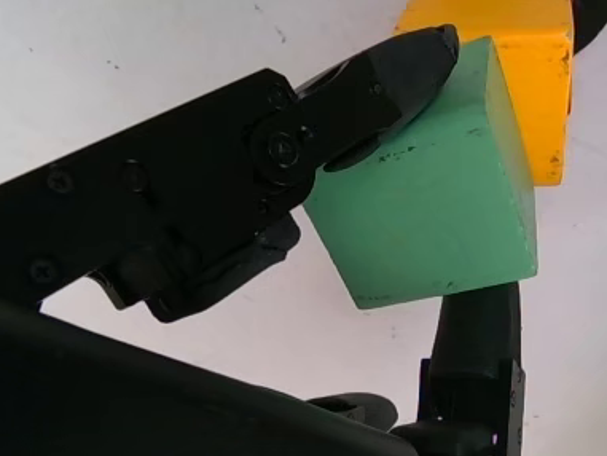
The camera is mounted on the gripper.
Question: Does the gap between the lens and pixel <405, 373> exceed 0.2 m?
Answer: Yes

Question: Looking at this photo, what's the depth of pixel <552, 98> (m)? Round it. Reply in plain English.
Answer: Approximately 0.17 m.

Question: Could you work out the distance between pixel <537, 340> and pixel <300, 278> (m)? Round it. Reply in plain English.
Answer: Estimated: 0.14 m.

Question: Where along the depth axis is pixel <50, 236>, counting from the camera (m)? Round it. Reply in plain English.
Answer: Looks like 0.08 m.

